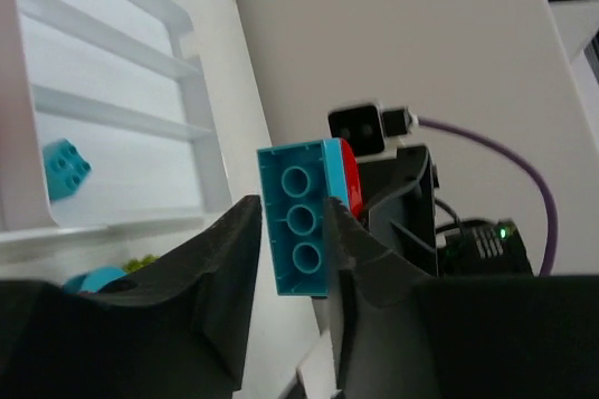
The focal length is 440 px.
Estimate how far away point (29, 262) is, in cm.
29.0
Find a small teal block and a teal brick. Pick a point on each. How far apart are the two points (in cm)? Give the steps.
Small teal block: pixel (64, 168), depth: about 30.6 cm
Teal brick: pixel (298, 233), depth: about 18.3 cm
Offset in the image plane: about 17.1 cm
Depth offset = 30.6 - 18.3 = 12.3 cm
Straight-line distance = sqrt(offset in the image plane^2 + depth offset^2) = sqrt(17.1^2 + 12.3^2) = 21.1 cm
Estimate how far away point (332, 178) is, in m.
0.181
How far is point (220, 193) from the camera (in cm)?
52.4
